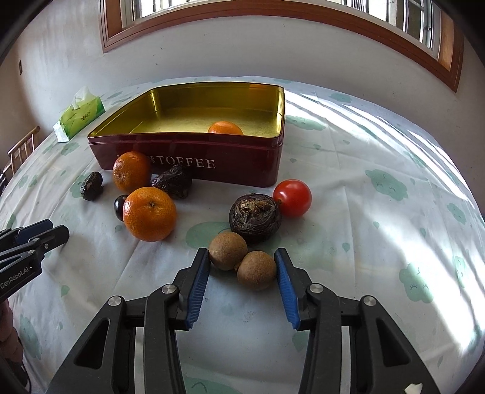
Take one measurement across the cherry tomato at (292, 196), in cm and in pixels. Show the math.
Physical size ≈ 3.0 cm
Edges: (283, 180), (303, 214)
Size in the image = √((303 − 283)² + (214 − 180)²) = 39 px
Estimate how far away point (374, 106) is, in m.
0.359
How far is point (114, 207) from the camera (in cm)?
13.5
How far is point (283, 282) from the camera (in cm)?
9.6
